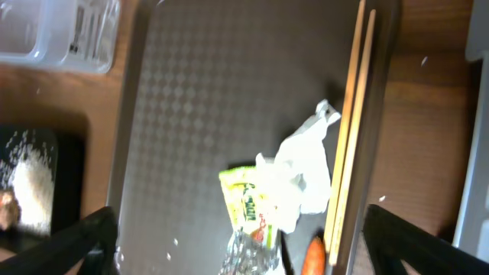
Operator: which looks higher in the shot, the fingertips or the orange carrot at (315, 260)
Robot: the fingertips
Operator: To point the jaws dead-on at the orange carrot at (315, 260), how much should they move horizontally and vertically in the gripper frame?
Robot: right: 0.066 m, down: 0.126 m
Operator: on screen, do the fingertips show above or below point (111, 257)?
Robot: above
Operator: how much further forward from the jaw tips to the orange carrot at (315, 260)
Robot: 0.087 m
